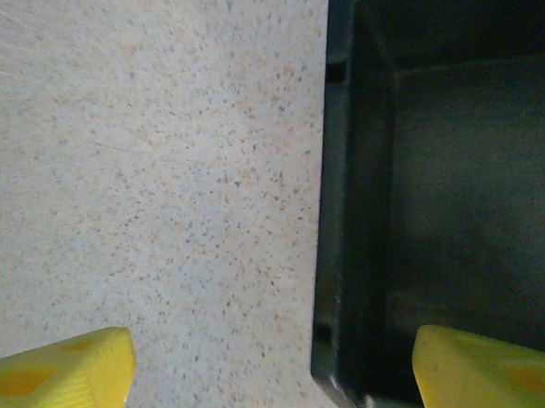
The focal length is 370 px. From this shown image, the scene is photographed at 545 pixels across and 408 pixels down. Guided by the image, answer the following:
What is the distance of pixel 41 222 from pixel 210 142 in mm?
205

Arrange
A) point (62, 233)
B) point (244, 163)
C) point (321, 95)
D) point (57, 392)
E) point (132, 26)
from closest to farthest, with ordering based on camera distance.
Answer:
point (57, 392), point (321, 95), point (244, 163), point (132, 26), point (62, 233)

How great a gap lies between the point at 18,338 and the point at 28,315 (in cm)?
3.1

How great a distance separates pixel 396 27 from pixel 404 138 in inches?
2.19

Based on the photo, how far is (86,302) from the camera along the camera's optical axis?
30.5 cm

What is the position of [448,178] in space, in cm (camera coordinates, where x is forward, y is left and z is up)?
(17.6, -8.4, 1.2)

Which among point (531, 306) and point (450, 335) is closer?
point (450, 335)

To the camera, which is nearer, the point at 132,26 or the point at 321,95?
the point at 321,95

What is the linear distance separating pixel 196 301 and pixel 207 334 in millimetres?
24

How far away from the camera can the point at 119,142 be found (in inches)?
11.29

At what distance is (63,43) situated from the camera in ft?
1.057

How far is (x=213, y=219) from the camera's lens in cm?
24.4

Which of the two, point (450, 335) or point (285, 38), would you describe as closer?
point (450, 335)

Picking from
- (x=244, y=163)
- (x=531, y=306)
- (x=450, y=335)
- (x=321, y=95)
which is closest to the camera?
(x=450, y=335)

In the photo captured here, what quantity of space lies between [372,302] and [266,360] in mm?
93

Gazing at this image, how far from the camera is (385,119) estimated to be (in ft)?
0.568

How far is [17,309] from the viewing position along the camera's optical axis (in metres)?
0.355

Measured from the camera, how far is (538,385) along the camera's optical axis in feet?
0.226

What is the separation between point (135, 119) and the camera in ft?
0.915

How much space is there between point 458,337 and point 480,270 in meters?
0.103

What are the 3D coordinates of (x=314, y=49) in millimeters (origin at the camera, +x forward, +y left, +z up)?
(211, -24, 89)

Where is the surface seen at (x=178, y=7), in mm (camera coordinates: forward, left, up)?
(260, 67, 140)

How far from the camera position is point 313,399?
21.0 cm
